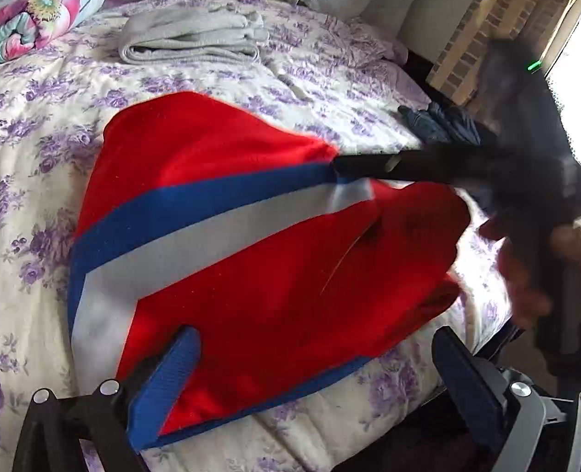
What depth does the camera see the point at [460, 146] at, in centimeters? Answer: 11.0 cm
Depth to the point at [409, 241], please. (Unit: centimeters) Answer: 15.0 cm
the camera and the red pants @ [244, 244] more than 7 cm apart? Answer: Yes
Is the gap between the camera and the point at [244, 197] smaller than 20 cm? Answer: Yes
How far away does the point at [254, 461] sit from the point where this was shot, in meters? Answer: 0.090 m
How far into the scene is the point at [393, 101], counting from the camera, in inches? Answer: 24.4 in
